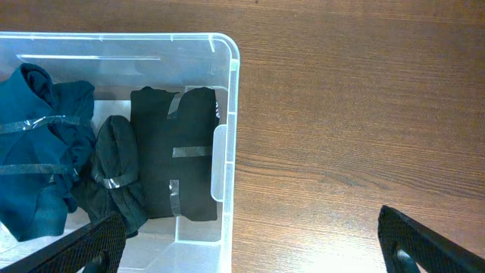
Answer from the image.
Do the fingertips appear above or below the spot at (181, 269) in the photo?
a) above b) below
a
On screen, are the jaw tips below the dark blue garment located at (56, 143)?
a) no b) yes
b
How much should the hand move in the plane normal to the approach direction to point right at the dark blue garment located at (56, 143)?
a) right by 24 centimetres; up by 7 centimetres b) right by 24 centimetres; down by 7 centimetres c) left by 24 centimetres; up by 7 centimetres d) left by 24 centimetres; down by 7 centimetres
d
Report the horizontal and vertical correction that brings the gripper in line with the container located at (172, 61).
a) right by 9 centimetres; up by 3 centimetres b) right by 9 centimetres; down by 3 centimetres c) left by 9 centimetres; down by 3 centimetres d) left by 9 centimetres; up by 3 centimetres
d
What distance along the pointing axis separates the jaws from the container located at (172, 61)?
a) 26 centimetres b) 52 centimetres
a
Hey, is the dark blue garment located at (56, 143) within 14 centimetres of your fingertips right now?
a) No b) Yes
a
